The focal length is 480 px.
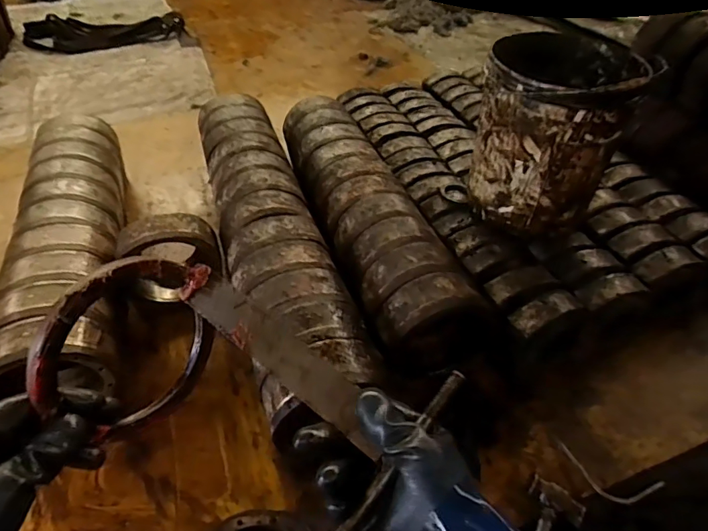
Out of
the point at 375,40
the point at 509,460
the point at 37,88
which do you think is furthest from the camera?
the point at 375,40

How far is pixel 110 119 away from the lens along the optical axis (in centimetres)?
184.8

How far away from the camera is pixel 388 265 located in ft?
3.133

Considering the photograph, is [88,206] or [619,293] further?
[88,206]

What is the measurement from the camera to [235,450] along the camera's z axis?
0.919 metres

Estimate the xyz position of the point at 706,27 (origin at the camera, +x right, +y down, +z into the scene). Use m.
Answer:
(0.914, -0.617, 1.230)

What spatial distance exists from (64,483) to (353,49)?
7.059 ft

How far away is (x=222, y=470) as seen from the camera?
892 millimetres

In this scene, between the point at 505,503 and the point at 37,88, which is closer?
the point at 505,503

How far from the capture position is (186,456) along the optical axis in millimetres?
913

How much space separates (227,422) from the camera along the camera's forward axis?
959 millimetres

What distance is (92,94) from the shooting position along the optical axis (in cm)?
202.0

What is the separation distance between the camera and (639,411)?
3.212ft

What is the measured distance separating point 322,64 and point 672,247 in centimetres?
172.6

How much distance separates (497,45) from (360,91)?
2.330 ft

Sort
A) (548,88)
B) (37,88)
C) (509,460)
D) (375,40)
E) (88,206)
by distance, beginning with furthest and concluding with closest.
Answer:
(375,40) > (37,88) > (88,206) > (509,460) > (548,88)

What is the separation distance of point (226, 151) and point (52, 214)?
0.434 meters

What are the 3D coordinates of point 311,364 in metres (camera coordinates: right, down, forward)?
(-0.034, 0.079, 0.377)

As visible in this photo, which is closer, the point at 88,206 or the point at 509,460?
the point at 509,460

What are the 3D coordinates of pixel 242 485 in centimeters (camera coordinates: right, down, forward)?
(-20.5, 40.3, 87.3)

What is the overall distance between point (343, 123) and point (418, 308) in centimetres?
68.2

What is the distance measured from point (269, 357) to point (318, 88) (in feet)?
6.067

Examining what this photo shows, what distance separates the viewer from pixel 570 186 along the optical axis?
3.091 feet
